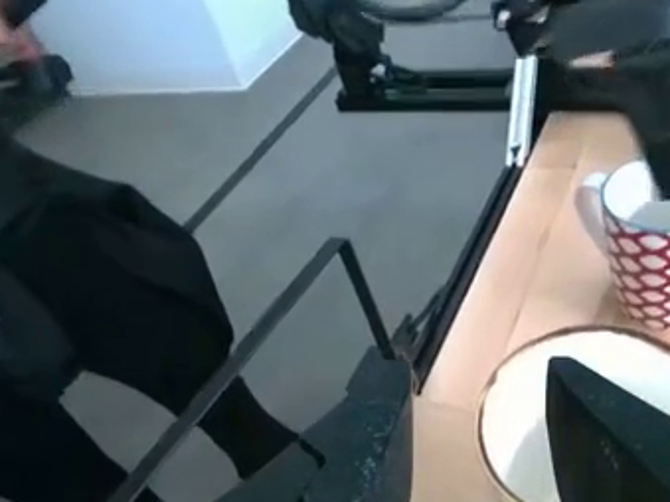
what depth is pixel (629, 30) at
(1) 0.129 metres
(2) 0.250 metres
(2) 0.250 metres

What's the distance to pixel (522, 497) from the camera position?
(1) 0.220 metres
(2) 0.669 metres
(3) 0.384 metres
(1) 0.220 metres

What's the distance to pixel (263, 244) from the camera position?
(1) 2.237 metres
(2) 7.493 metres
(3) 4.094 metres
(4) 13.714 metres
(1) 2.237 metres

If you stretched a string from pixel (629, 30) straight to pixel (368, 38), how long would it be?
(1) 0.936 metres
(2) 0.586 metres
(2) 0.586 metres

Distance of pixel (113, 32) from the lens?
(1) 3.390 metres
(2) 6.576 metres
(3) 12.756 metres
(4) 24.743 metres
(1) 3.390 metres

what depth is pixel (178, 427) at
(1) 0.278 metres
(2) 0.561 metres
(1) 0.278 metres

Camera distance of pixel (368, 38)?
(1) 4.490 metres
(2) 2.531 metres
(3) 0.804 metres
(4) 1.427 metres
(3) 0.804 metres

